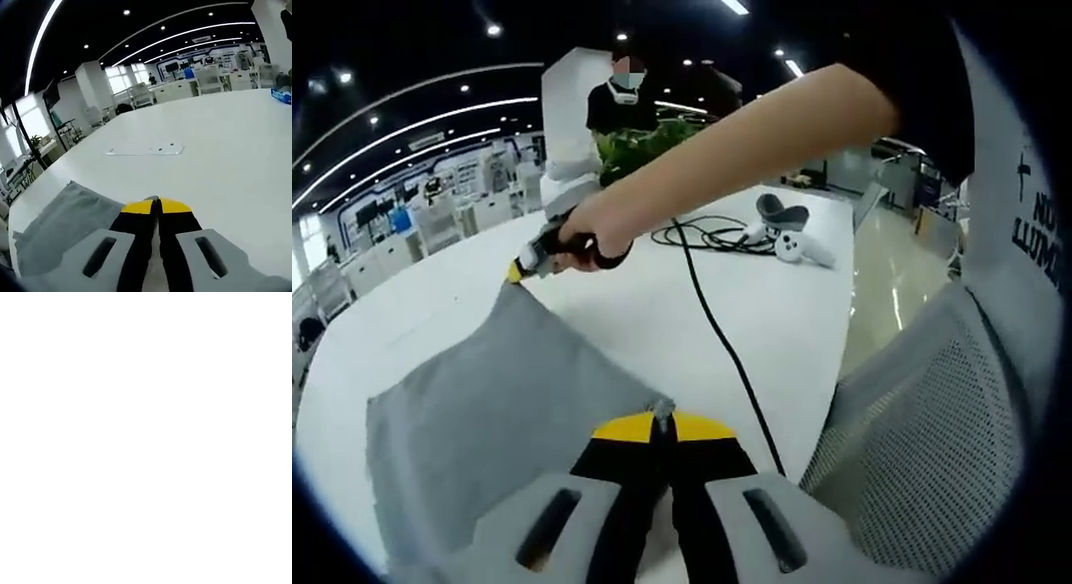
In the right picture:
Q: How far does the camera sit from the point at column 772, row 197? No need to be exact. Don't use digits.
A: seventy-two centimetres
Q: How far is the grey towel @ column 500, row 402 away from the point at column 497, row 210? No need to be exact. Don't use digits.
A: two hundred seventy-three centimetres
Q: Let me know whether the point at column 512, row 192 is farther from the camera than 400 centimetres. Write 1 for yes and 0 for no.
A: 0
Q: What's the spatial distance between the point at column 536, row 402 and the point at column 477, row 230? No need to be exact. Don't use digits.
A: two hundred seventy-two centimetres
